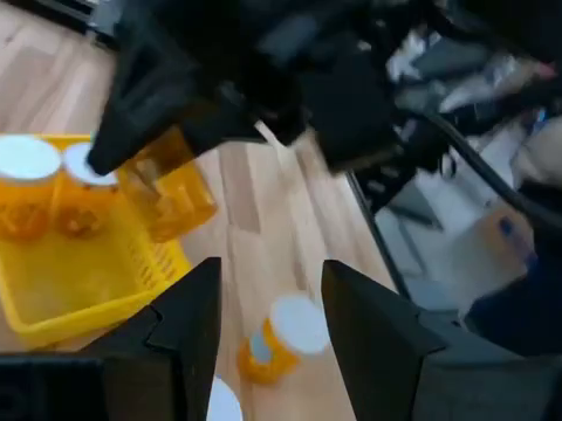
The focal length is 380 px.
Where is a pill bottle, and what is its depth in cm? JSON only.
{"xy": [290, 338], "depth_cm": 25.6}
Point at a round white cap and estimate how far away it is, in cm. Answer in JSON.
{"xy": [20, 157], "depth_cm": 24.7}
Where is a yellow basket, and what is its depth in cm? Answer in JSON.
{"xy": [77, 284], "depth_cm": 28.0}
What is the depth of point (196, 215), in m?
0.196
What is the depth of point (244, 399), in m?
0.280
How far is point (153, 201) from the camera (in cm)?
19.8
